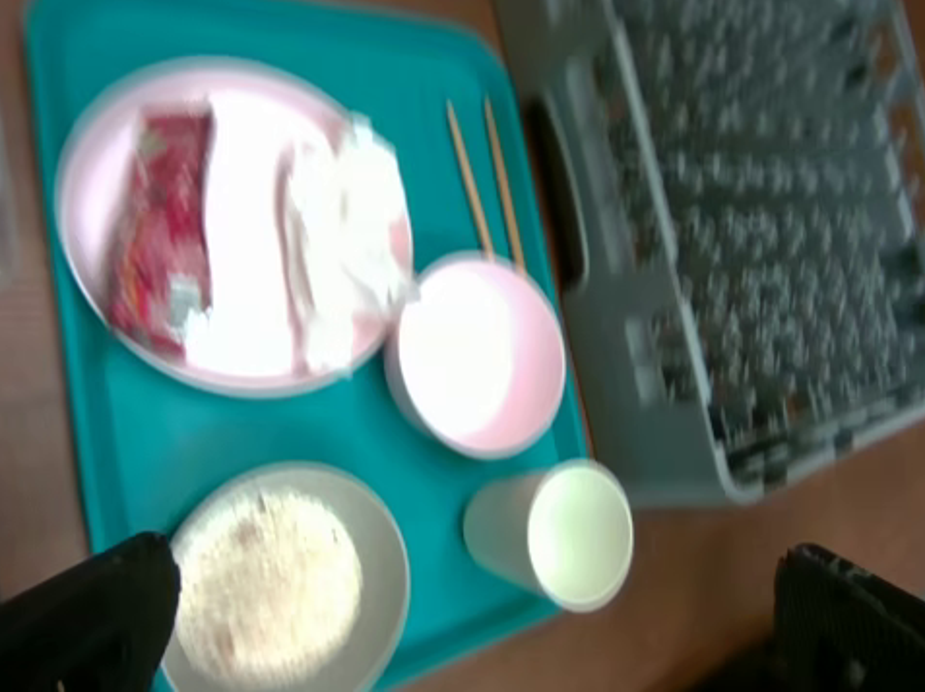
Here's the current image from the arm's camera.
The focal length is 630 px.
Which side of the red crinkled wrapper would you tap to send it away from the middle of the picture, right or left?
Right

After a quarter turn to the left, which edge would the red crinkled wrapper be closer to, the top or bottom?
Bottom

To find the teal tray @ <169, 439> in a copy of this photo flipped top-to-bottom, should you look on the left or right?
Left

